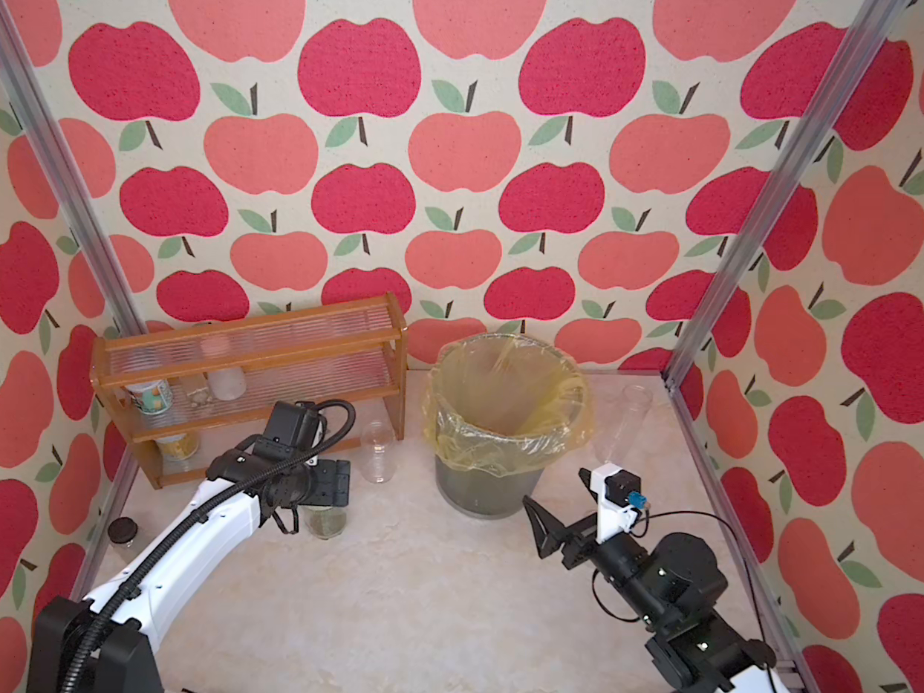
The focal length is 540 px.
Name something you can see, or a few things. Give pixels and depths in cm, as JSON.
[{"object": "clear jar with mung beans", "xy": [377, 437], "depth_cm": 99.3}, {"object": "white bottle on shelf", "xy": [227, 383], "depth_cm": 97.1}, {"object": "yellow container lower shelf", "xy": [181, 446], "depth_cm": 102.3}, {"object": "small glass jar on shelf", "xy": [202, 402], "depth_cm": 96.4}, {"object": "wooden spice rack shelf", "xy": [160, 391], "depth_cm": 93.0}]
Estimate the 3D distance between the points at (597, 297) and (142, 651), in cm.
104.6
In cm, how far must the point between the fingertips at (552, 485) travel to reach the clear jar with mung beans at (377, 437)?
35.6
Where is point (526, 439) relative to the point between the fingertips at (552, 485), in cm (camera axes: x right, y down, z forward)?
-2.4, -6.1, 4.0
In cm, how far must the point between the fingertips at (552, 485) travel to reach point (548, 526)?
9.2
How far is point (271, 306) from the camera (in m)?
1.138
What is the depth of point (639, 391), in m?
0.961
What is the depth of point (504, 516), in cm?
99.9
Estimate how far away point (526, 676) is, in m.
0.831
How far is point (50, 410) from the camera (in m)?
0.902
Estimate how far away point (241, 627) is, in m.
0.877
